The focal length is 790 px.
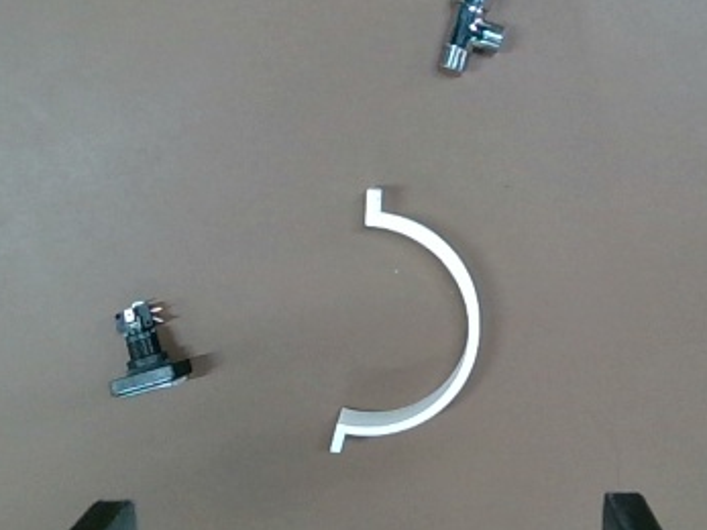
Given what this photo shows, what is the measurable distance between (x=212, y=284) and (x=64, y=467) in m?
0.191

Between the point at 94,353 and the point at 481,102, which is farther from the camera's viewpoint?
the point at 94,353

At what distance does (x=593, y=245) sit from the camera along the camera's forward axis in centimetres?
54.7

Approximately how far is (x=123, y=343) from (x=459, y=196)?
27.4cm

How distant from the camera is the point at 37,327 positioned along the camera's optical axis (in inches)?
24.43

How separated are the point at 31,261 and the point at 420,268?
0.291 metres

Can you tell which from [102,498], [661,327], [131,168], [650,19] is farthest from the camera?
[102,498]

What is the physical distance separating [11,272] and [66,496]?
0.588ft

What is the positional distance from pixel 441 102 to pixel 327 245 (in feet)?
0.429

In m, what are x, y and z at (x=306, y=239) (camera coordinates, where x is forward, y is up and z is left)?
(0.577, 0.019, 0.033)

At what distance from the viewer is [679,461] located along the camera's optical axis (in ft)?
1.857

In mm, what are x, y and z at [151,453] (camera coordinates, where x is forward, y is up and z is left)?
(626, -143, 152)

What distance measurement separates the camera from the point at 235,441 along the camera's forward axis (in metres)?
0.614

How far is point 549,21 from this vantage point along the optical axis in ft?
1.715

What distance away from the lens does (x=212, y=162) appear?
576mm

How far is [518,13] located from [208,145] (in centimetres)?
23.8

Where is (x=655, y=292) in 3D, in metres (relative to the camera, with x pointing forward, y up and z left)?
(0.546, -0.020, -0.214)

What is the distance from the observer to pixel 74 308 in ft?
2.013

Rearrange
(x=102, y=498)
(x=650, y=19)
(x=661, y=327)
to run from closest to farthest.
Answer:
1. (x=650, y=19)
2. (x=661, y=327)
3. (x=102, y=498)

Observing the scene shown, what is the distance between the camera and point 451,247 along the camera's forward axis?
0.562m

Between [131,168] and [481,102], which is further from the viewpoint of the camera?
[131,168]

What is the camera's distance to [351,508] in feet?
2.003

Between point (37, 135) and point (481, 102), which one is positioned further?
point (37, 135)
